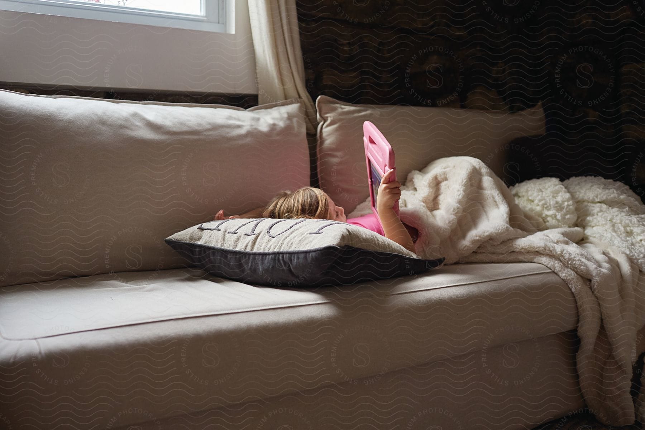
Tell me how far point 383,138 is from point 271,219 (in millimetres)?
296

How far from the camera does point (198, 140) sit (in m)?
1.18

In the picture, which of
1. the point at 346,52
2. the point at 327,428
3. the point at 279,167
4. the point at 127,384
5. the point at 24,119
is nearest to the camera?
the point at 127,384

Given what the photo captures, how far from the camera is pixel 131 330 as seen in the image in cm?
76

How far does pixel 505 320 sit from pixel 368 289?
302mm

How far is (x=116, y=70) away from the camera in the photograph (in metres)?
1.37

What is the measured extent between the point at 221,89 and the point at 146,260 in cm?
64

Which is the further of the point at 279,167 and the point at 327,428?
the point at 279,167

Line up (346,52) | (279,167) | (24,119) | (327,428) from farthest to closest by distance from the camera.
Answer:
(346,52), (279,167), (24,119), (327,428)

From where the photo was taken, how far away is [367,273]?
3.08 feet

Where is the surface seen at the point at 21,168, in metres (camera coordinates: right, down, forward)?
(-0.61, -0.09, 1.01)

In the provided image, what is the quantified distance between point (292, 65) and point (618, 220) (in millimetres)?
1021

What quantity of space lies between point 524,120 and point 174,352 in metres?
1.36

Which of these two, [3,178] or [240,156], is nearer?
[3,178]

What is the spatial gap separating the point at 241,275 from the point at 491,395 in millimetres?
568

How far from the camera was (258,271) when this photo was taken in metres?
0.94

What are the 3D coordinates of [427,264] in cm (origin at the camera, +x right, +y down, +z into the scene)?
(22, 10, 103)

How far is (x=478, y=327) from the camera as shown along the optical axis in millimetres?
973

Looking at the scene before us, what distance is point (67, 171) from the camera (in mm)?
1044

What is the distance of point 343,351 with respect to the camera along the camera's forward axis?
855 millimetres

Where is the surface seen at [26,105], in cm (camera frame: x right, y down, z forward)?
(-62, -23, 105)

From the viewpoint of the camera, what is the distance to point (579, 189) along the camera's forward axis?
1.41 m

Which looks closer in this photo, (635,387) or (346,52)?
(635,387)
